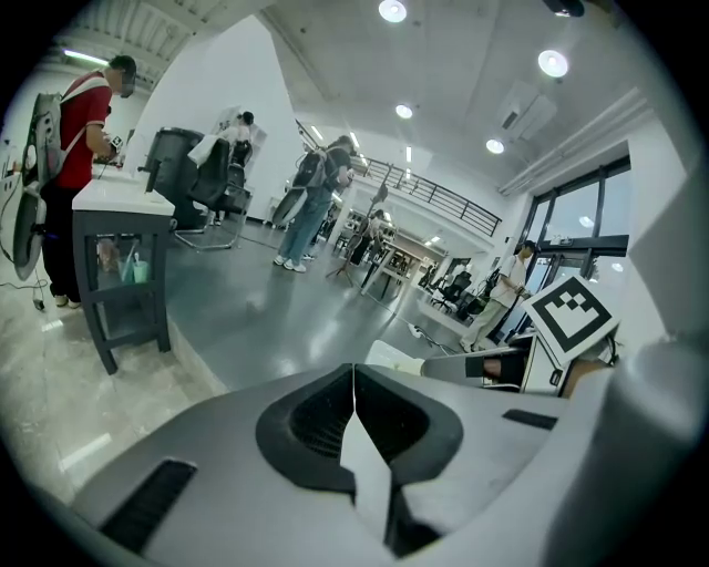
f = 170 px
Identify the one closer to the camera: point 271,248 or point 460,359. point 460,359
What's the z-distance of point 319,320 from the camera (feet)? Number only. 4.0
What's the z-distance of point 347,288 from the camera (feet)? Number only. 7.2
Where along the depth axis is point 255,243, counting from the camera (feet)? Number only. 7.1
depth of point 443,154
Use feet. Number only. 15.3
